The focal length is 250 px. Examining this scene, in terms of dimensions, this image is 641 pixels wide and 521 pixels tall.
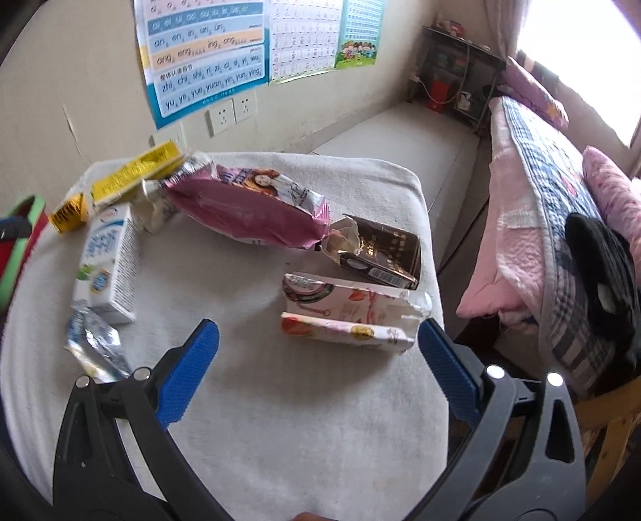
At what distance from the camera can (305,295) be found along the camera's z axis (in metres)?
0.165

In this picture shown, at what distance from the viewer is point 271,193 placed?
0.664ft

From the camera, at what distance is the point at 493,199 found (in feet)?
1.357

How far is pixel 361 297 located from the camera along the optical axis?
16.2cm

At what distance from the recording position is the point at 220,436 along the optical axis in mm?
124

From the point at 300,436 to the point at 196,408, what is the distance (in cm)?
7.6

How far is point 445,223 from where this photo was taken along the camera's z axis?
35.16 inches

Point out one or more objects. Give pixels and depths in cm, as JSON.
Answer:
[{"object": "large pouch", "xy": [244, 213], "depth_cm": 19.3}]

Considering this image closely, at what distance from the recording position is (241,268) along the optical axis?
20.2cm

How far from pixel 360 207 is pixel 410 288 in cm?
10.3

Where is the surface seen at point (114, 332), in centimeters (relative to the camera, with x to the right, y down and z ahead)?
(-15.6, 6.2, 13.3)

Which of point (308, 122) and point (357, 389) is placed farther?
point (308, 122)

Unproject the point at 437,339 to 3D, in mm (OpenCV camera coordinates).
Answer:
(49, 37, 90)

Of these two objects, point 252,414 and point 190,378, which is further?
point 252,414

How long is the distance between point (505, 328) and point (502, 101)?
4.702 ft

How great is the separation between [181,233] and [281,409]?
184mm

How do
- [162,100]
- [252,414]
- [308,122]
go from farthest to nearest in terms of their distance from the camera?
[308,122], [162,100], [252,414]

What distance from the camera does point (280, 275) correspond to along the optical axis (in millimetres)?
202
